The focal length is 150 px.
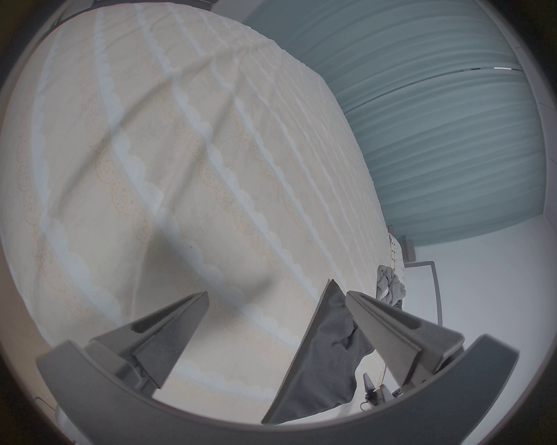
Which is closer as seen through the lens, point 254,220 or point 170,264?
point 170,264

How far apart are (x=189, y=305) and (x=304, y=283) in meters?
0.163

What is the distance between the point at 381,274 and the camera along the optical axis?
581 mm

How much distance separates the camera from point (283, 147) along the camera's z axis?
0.222 m

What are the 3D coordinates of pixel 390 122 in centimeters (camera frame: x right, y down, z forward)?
(94.8, -84.2, 93.1)

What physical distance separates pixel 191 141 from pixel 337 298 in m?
0.305

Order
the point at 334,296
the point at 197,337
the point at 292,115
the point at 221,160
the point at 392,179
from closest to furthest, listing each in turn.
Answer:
1. the point at 197,337
2. the point at 221,160
3. the point at 334,296
4. the point at 292,115
5. the point at 392,179

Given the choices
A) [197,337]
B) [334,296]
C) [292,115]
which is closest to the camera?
[197,337]

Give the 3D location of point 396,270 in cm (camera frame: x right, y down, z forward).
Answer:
(93.1, 37.4, 96.3)

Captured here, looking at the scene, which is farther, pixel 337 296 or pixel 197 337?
pixel 337 296

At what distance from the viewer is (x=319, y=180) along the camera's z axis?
0.289 metres

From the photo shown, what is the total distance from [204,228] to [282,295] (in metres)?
0.116

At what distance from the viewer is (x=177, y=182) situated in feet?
0.353

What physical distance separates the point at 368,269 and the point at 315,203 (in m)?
0.384

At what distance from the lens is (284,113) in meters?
0.247

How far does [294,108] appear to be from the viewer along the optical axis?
28.0cm

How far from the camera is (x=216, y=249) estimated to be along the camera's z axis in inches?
4.89

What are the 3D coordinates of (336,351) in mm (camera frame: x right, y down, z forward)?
(105, 233, 207)

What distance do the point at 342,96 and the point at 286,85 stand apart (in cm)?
116.7

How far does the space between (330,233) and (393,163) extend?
138.5 cm

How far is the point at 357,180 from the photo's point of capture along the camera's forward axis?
0.571 meters

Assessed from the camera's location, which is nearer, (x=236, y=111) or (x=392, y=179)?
(x=236, y=111)

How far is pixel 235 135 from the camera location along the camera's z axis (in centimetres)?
15.7
